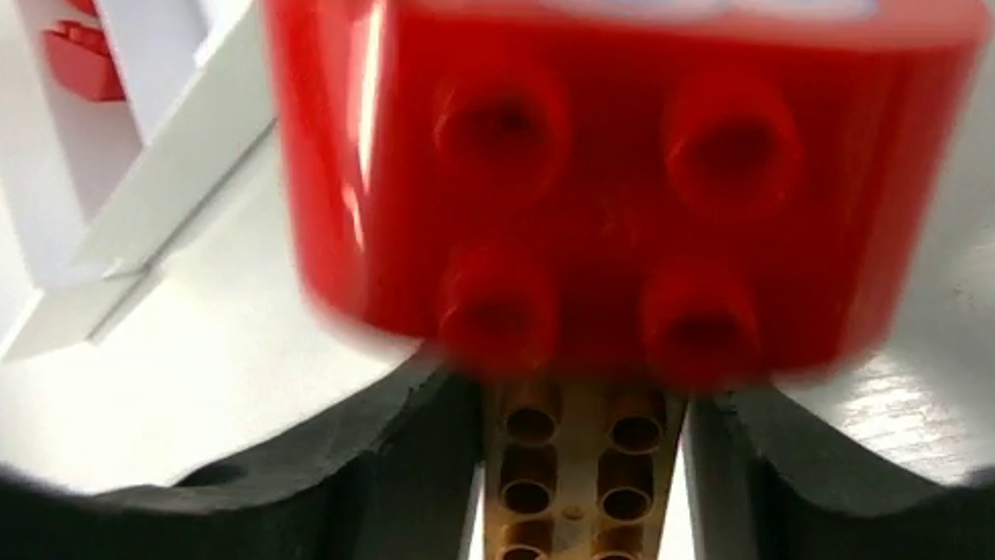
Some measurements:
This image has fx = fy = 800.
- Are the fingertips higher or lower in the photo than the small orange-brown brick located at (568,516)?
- In the photo, the fingertips appear higher than the small orange-brown brick located at (568,516).
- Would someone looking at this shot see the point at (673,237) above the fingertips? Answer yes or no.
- Yes.
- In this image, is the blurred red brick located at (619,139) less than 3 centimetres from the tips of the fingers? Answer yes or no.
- No.
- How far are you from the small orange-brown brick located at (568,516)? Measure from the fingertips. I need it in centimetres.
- 3.3 centimetres, roughly.
